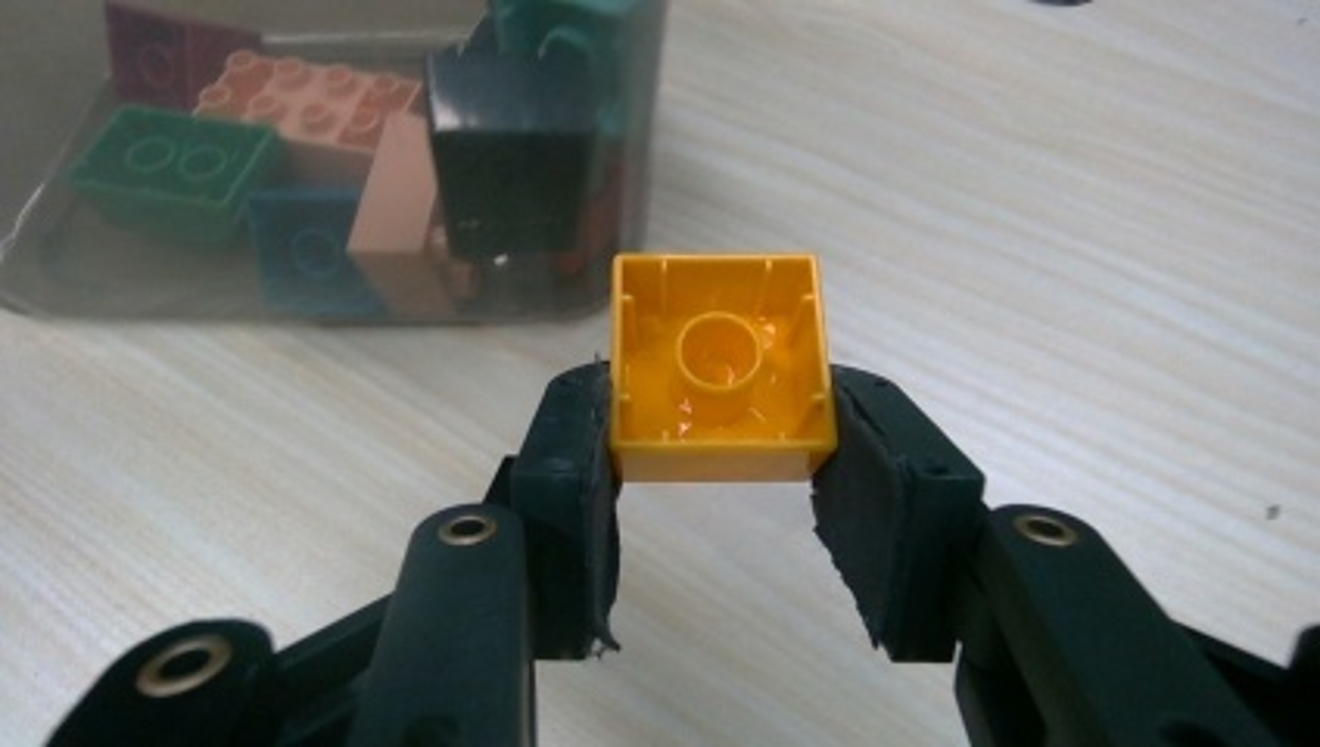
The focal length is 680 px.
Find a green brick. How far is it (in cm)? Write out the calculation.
Pixel: (172, 166)
Edges: (165, 238), (184, 115)
Size in pixels = √((184 - 165)² + (238 - 115)²) = 124 px
Physical size ≈ 3.8 cm
Depth = focal length × physical size / size in pixels = 680 × 3.8 / 124 = 20.8 cm
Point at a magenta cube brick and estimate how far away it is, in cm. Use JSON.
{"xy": [172, 51], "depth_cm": 21.8}
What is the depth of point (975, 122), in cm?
24.1
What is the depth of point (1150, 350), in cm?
19.7
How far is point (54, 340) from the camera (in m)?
0.197
